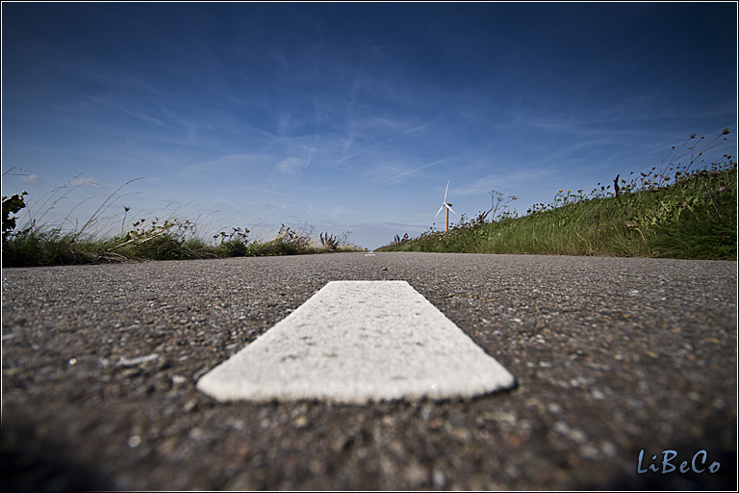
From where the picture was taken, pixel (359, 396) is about 104 mm away.
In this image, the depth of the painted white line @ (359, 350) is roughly 131 mm.
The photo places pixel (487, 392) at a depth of 106 mm.
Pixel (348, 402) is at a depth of 103 mm.
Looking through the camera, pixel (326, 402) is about 103 mm away.
